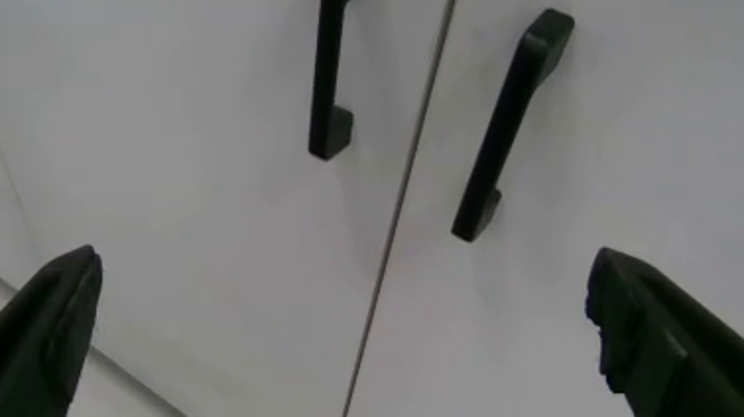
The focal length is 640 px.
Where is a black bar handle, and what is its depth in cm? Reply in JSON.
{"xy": [546, 38], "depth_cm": 20.9}
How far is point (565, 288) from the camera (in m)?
0.29
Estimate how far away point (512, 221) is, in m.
0.29
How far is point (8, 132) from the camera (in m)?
0.55
